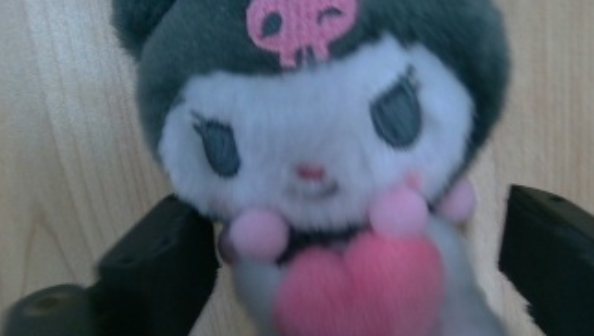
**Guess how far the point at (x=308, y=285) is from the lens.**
~60 millimetres.

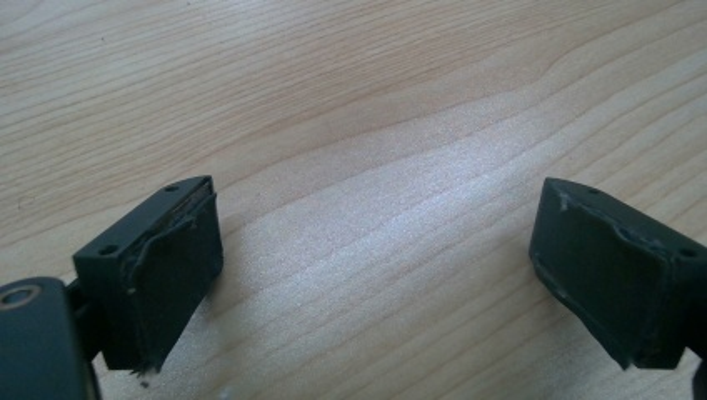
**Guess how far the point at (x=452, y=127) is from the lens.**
~132 millimetres.

